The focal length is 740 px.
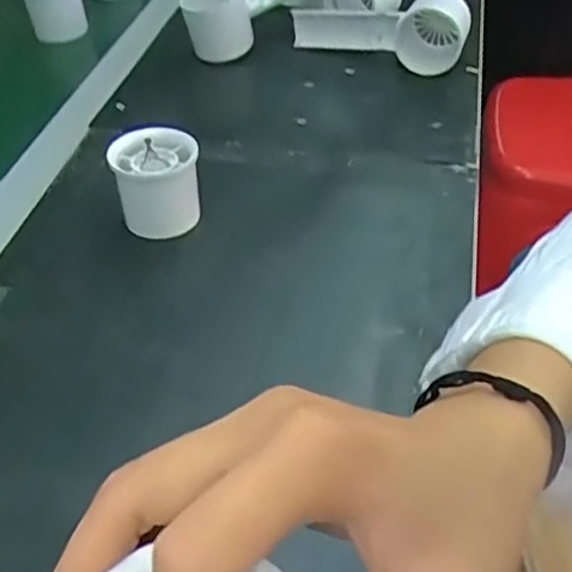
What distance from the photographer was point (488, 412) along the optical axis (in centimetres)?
23.3

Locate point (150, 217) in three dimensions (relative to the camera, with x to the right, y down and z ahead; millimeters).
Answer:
(-89, -45, 483)

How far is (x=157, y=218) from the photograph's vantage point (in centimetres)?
48.5

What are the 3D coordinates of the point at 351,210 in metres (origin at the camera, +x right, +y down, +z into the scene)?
(0.045, -0.052, 0.508)

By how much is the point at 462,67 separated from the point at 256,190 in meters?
0.265

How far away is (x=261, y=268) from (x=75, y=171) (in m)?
0.167

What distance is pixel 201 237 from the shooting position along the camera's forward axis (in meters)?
0.501

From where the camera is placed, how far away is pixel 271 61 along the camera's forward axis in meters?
0.666

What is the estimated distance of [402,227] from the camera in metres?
0.501

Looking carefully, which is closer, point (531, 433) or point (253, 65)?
point (531, 433)

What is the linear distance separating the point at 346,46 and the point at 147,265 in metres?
0.341

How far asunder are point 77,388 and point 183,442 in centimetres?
22.2

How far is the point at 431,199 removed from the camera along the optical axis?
527mm

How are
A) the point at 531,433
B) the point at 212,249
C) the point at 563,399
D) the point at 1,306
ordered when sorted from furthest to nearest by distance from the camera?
the point at 212,249 → the point at 1,306 → the point at 563,399 → the point at 531,433

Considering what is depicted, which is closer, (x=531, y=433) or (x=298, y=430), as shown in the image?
(x=298, y=430)

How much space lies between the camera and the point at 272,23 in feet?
2.168

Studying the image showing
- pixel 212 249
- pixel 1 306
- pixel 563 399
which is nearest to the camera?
pixel 563 399

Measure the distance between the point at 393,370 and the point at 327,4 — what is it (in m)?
0.428

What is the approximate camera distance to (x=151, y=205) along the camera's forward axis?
478 millimetres

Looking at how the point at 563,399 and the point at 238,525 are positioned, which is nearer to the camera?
the point at 238,525

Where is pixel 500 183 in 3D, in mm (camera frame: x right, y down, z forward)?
(329, -157, 1124)

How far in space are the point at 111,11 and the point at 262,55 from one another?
16.8cm

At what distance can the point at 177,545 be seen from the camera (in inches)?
6.01
